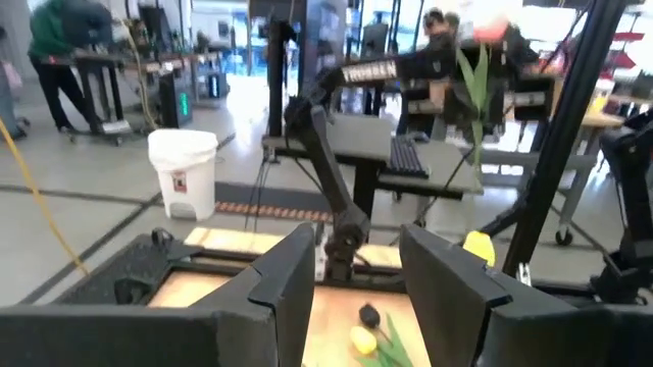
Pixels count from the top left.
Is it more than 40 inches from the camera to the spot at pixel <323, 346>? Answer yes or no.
no
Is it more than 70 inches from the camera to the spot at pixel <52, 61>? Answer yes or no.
yes
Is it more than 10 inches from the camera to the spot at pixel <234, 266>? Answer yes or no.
yes
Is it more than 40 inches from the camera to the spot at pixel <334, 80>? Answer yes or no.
no
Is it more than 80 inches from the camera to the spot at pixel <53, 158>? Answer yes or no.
yes
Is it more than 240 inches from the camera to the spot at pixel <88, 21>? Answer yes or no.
no
